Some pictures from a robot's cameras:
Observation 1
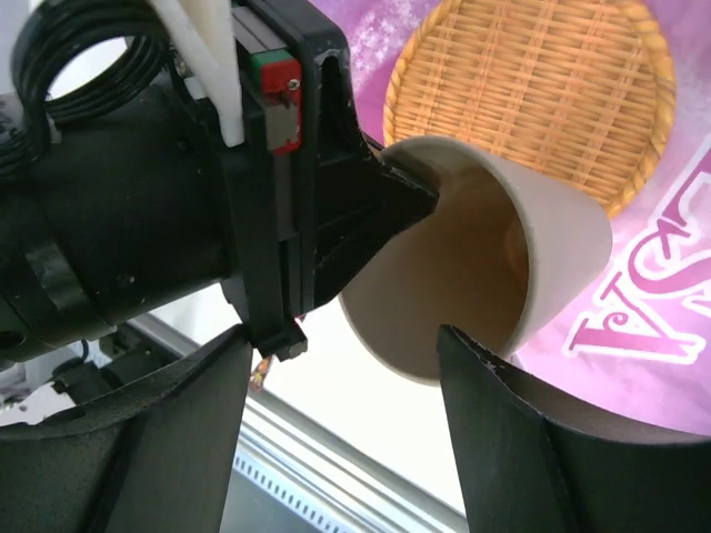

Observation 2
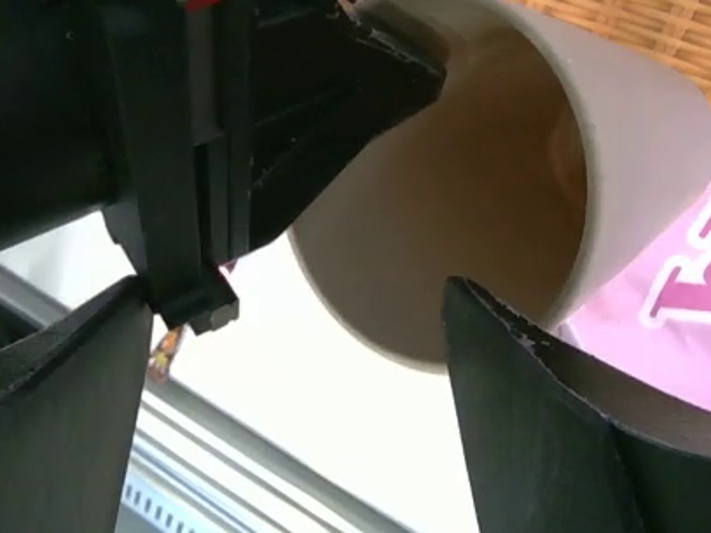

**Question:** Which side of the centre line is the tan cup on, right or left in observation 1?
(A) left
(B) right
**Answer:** B

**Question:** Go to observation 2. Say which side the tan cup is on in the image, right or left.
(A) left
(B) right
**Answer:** B

